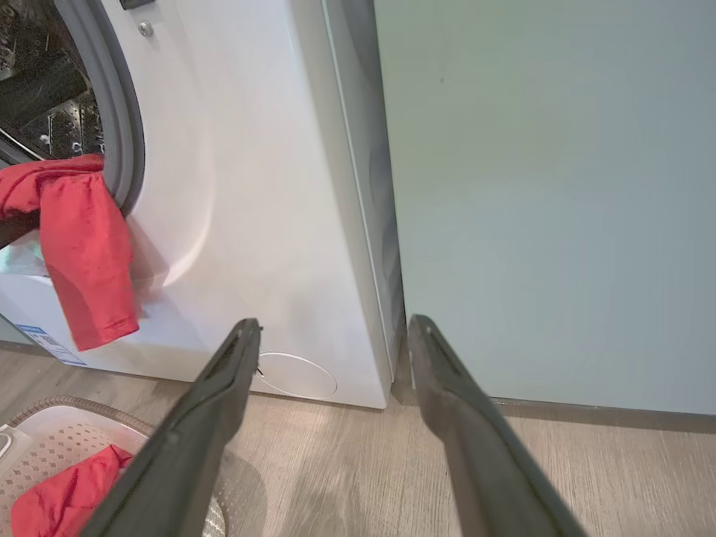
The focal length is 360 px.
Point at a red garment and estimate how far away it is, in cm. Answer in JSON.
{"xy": [57, 187], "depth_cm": 31.3}
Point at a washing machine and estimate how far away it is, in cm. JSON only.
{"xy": [220, 92], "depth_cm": 21.4}
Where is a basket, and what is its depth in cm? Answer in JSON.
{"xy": [60, 431], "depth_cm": 45.1}
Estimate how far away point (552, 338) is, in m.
0.307
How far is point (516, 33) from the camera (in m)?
0.166
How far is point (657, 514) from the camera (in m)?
0.355
